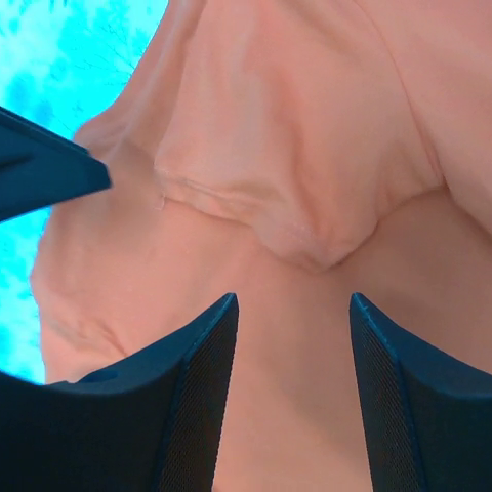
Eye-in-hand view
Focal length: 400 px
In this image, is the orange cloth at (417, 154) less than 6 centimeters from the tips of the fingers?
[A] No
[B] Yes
A
